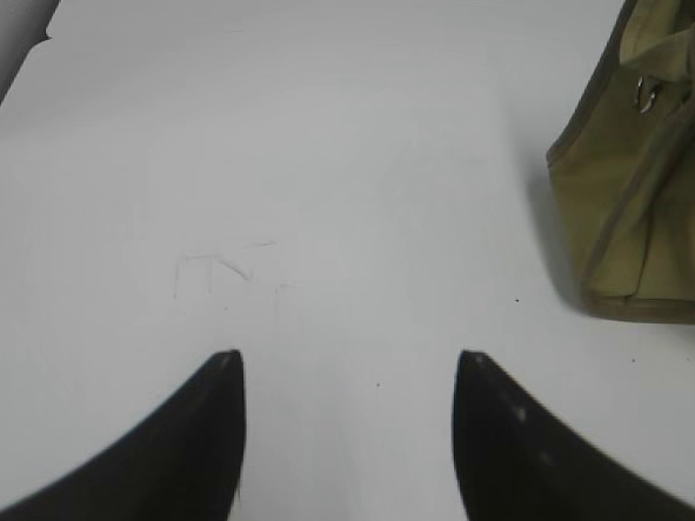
Prompt: Does the surface at (x=483, y=176) fall at a range of less than 10 inches from the camera? Answer yes or no.
Response: no

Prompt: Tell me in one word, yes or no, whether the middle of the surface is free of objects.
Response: Yes

Prompt: How far does the camera sit from the bare white table at (x=312, y=152)? Round it.
Response: 20 inches

Prompt: Depth reading at the surface at (x=46, y=188)? Round it.
Response: 18 inches

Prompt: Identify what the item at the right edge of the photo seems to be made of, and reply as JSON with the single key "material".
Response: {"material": "fabric"}

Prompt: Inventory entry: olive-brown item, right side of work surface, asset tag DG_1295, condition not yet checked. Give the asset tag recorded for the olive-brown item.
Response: DG_1295

Prompt: what is distance of the surface at (x=167, y=20) to the camera
Round it.
Response: 26 inches

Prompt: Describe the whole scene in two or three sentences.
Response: A mostly empty white surface fills the view, with some thin dark scratches and small specks on it. An olive-brown item that looks like a fabric bag is partly visible at the right edge. Two dark, blurry gripper fingers reach in from the bottom.

